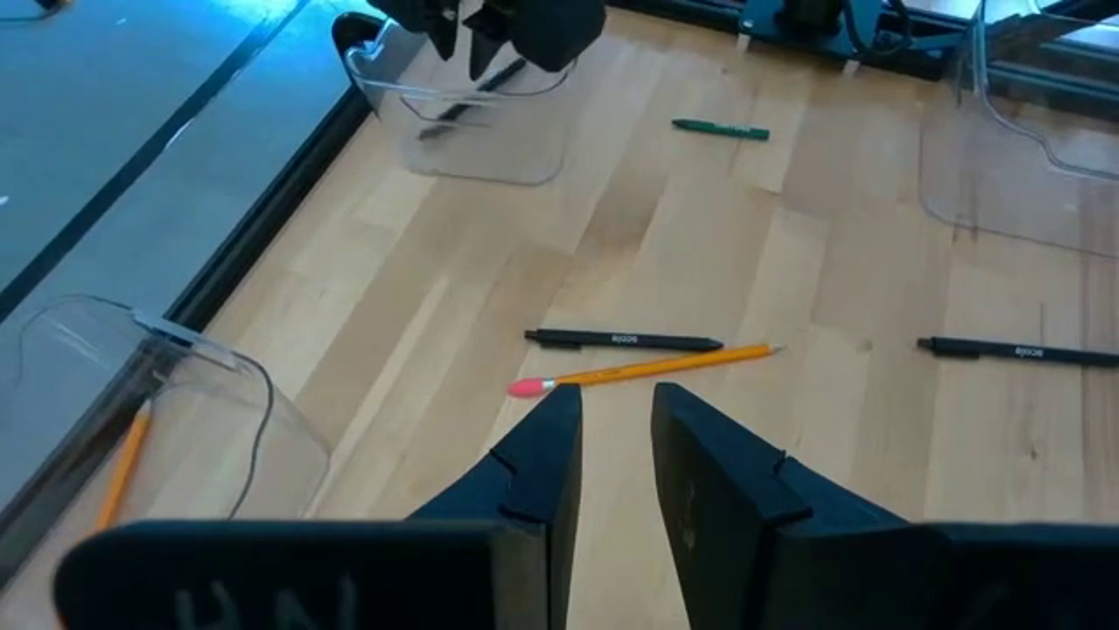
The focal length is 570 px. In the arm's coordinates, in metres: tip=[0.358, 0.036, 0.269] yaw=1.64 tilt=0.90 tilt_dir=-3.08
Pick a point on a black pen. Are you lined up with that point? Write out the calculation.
Black pen: at (962, 349)
Going straight down, the gripper lands at: (577, 586)
Offset right in the image ≈ 0.279 m
Offset up in the image ≈ 0.153 m
Image right, in the arm's axes = (cos(yaw), sin(yaw)) = (cos(1.64), sin(1.64)) = (-0.069, 0.998)
Image up, in the arm's axes = (-sin(yaw), cos(yaw)) = (-0.998, -0.069)
Move = offset right × image right + offset up × image up = 0.279 × (-0.069, 0.998) + 0.153 × (-0.998, -0.069) = (-0.172, 0.268) m
New position = tip + move = (0.358, 0.036) + (-0.172, 0.268) = (0.186, 0.304) m
Distance to move = √((-0.172)² + 0.268²) = 0.318 m
Lined up (within 0.02 m)? 0.318 ≥ 0.02, so no
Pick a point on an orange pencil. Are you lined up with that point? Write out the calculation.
Orange pencil: at (527, 387)
Going straight down, the gripper lands at: (577, 586)
Offset right in the image ≈ -0.035 m
Offset up in the image ≈ 0.129 m
Image right, in the arm's axes = (cos(yaw), sin(yaw)) = (cos(1.64), sin(1.64)) = (-0.069, 0.998)
Image up, in the arm's axes = (-sin(yaw), cos(yaw)) = (-0.998, -0.069)
Move = offset right × image right + offset up × image up = -0.035 × (-0.069, 0.998) + 0.129 × (-0.998, -0.069) = (-0.126, -0.044) m
New position = tip + move = (0.358, 0.036) + (-0.126, -0.044) = (0.232, -0.008) m
Distance to move = √((-0.126)² + (-0.044)²) = 0.133 m
Lined up (within 0.02 m)? 0.133 ≥ 0.02, so no
